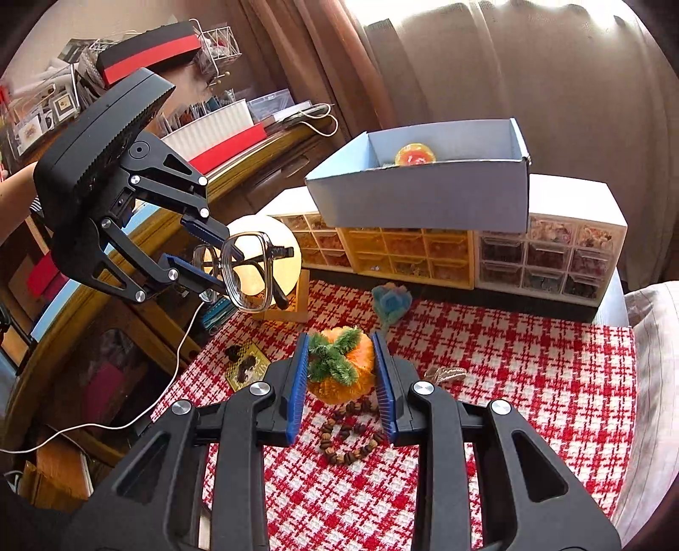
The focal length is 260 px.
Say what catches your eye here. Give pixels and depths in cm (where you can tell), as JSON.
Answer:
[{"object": "glasses", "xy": [251, 264]}, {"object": "pale blue open box", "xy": [424, 198], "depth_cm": 21.0}, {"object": "glowing round lamp", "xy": [279, 237], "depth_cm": 24.5}, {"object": "cloth", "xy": [530, 381], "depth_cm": 18.6}, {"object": "wooden bead bracelet", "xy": [348, 438]}, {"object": "small pale clip", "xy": [446, 374], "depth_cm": 22.5}]

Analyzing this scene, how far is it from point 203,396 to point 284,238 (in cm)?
27.0

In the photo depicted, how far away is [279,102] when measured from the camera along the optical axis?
2.037 feet

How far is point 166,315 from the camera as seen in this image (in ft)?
1.489

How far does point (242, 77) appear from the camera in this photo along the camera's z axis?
69.6 cm

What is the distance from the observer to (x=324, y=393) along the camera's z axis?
0.342 ft

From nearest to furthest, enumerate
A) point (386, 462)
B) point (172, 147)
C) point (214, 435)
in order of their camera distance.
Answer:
point (214, 435) < point (386, 462) < point (172, 147)

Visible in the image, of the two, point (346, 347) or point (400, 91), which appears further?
point (400, 91)

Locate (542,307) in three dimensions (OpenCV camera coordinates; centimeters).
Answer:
(23.8, 3.7, 23.7)

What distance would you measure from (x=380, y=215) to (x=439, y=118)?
0.714 m

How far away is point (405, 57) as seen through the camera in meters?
0.592

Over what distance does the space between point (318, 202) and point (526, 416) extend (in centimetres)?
30.2

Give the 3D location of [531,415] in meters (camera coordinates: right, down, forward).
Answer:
(0.173, 0.126, 0.162)

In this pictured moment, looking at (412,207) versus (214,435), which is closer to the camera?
(214,435)

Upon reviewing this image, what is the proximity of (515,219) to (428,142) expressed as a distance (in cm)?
18.8

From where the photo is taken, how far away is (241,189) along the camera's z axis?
0.508m

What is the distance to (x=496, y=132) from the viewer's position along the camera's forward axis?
24.6 cm

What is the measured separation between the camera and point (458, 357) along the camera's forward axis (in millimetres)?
244
